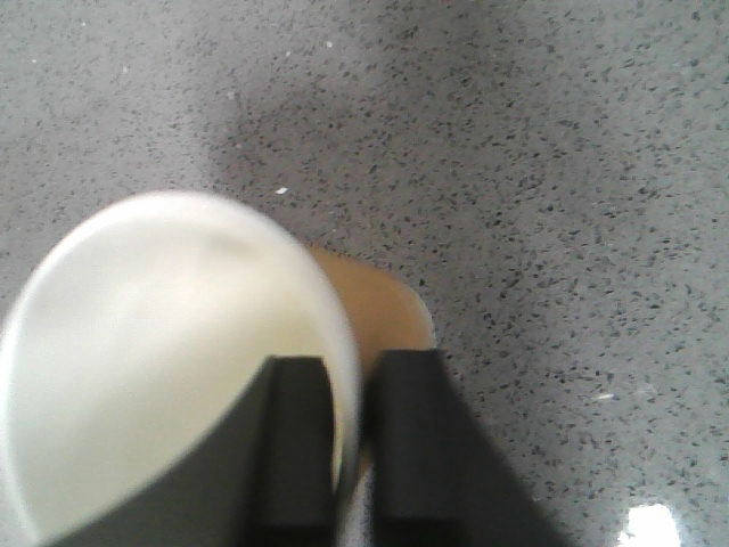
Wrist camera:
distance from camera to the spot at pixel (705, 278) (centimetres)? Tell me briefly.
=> Roughly 19.9cm.
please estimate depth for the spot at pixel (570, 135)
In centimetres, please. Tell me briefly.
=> Looks like 21.6cm.
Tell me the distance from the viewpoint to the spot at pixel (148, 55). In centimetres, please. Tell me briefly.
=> 28.7cm from the camera.
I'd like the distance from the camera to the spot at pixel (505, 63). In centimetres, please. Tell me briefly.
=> Around 22.6cm.
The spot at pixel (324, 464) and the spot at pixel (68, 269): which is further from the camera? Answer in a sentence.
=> The spot at pixel (68, 269) is farther.
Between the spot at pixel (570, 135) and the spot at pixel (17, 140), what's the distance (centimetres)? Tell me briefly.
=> 28.7cm
